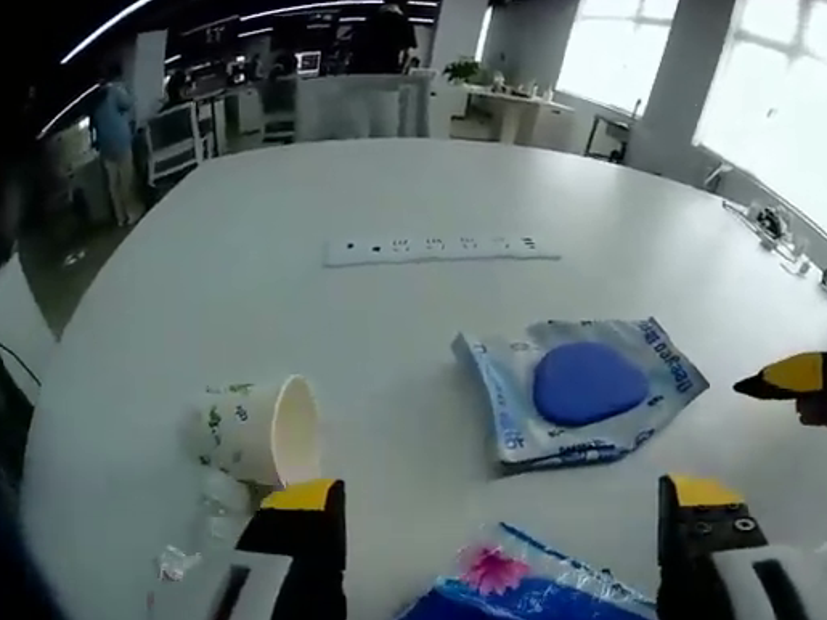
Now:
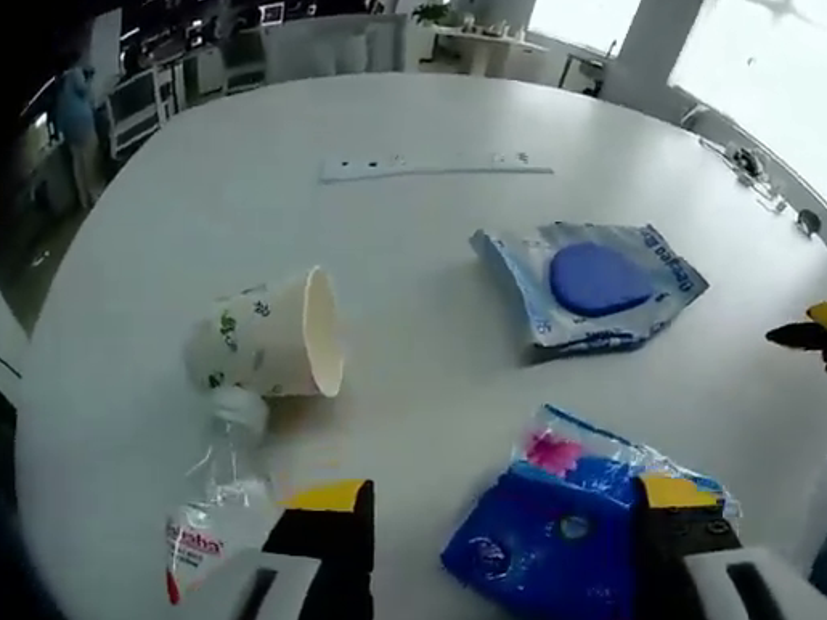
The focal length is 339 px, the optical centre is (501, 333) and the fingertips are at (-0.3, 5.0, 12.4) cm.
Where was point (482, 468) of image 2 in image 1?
[427, 573]
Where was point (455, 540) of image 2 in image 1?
out of view
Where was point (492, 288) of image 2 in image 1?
[473, 395]
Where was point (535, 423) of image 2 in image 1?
[488, 538]
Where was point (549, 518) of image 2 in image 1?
out of view
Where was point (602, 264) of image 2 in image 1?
[594, 366]
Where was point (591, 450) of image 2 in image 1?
[537, 570]
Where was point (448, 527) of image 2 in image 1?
[387, 619]
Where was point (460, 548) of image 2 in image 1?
out of view
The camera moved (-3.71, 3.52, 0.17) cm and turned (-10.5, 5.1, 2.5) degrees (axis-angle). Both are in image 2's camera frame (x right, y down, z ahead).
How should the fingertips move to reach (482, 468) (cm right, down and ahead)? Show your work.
In image 1: (427, 573)
Lens distortion: too large to triangulate
Depth: about 17.4 cm
Right of the camera: about -1.0 cm
Down from the camera: about 7.3 cm
From the fingertips = (right, down, depth) - fingertips = (-1.0, 7.3, 17.4) - (-0.3, 5.0, 12.4) = (-0.7, 2.3, 5.0) cm
Would the fingertips close on that exact spot? no
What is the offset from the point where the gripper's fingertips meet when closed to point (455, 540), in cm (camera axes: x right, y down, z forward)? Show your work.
In image 1: out of view, so can't triangulate
Depth: about 13.2 cm
Right of the camera: about -2.1 cm
Down from the camera: about 9.4 cm
From the fingertips = (right, down, depth) - fingertips = (-2.1, 9.4, 13.2) - (-0.3, 5.0, 12.4) = (-1.8, 4.4, 0.8) cm
Would the fingertips close on that exact spot? no
